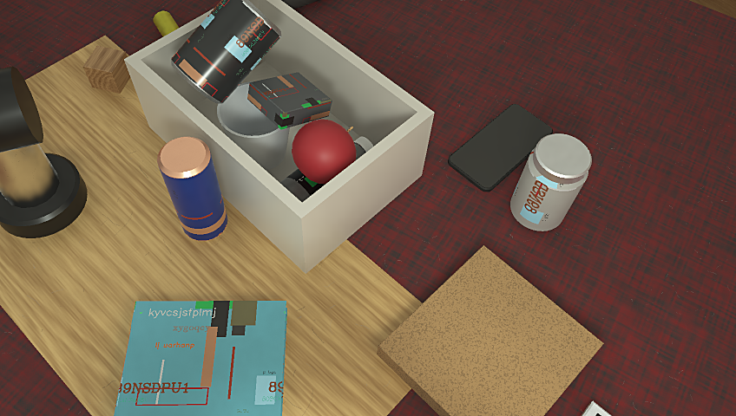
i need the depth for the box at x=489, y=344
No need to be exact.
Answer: 66 centimeters.
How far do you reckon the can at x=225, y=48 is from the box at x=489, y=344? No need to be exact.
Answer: 42 centimeters.
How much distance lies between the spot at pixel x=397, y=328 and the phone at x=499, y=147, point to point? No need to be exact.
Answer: 30 centimeters.
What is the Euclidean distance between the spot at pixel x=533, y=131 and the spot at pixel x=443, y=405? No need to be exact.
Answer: 40 centimeters.
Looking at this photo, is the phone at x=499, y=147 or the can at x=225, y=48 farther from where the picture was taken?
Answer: The phone.
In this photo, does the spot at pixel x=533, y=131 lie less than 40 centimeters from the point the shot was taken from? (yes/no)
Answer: No.
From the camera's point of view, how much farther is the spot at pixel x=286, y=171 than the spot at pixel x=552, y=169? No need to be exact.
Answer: 12 centimeters.
